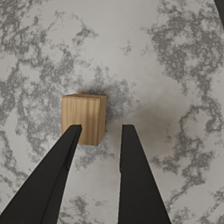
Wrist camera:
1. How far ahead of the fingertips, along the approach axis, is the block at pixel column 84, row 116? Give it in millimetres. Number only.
23
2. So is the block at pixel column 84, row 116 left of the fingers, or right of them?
left
